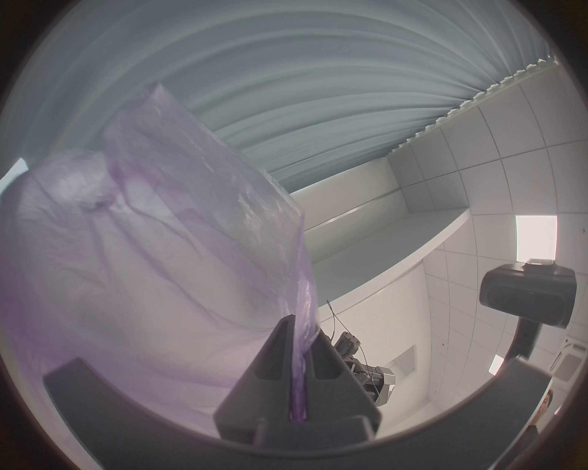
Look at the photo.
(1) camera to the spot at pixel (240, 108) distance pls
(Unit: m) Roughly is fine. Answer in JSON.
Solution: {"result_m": 0.5}
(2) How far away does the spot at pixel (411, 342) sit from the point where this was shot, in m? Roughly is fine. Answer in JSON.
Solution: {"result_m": 2.3}
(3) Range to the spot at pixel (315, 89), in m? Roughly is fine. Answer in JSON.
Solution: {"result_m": 0.5}
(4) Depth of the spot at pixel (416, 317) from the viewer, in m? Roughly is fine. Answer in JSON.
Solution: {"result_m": 2.3}
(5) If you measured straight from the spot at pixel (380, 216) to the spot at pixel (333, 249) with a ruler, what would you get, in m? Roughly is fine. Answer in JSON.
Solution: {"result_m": 0.9}
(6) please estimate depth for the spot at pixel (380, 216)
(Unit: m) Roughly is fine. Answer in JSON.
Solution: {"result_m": 2.3}
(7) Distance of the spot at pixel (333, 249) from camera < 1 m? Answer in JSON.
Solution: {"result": false}
